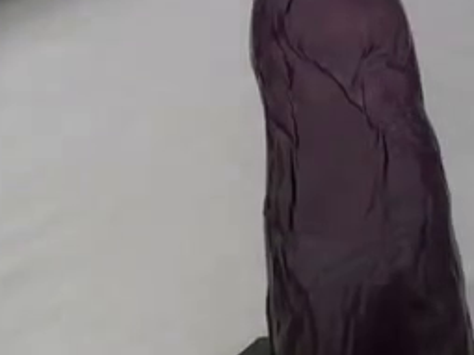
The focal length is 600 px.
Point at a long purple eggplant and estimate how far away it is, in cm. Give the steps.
Pixel: (359, 244)
Edge pixels: (268, 266), (458, 256)
Size in the image = √((458 - 268)² + (266 - 256)²) = 190 px
True size ≈ 2.7 cm
Depth = focal length × true size / size in the image = 600 × 2.7 / 190 = 8.5 cm
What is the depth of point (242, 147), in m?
0.149
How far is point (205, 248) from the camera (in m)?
0.145
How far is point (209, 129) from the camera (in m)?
0.152
